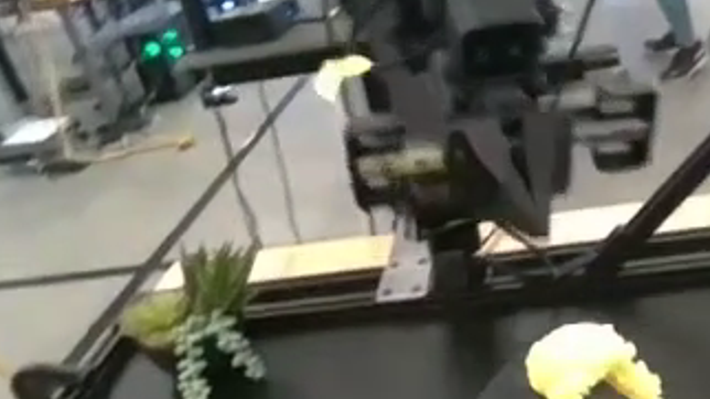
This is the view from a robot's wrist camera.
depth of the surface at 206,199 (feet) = 11.3
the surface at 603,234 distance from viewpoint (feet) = 2.4
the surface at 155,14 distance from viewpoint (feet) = 17.7
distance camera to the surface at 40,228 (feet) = 12.2
